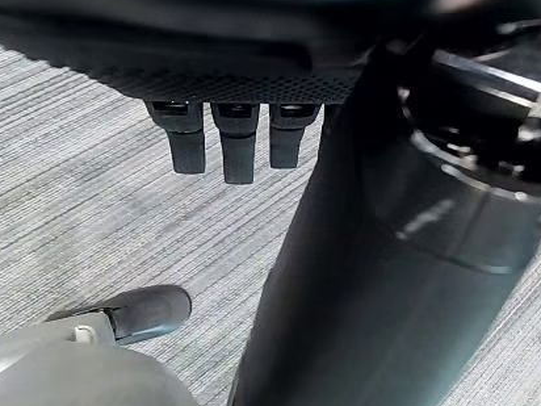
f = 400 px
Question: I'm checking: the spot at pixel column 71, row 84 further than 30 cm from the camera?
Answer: Yes

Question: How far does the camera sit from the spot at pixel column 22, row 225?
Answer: Approximately 51.7 cm

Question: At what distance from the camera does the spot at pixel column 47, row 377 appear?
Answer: Approximately 14.8 cm

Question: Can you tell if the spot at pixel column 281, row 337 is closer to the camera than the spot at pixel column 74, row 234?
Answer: Yes

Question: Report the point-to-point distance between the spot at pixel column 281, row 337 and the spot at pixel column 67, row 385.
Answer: Approximately 11.5 cm

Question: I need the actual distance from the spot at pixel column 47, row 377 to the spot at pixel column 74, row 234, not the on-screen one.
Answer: Approximately 42.4 cm

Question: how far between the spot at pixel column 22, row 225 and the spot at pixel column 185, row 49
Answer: Approximately 55.3 cm

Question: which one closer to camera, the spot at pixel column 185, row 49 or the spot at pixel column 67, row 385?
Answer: The spot at pixel column 185, row 49

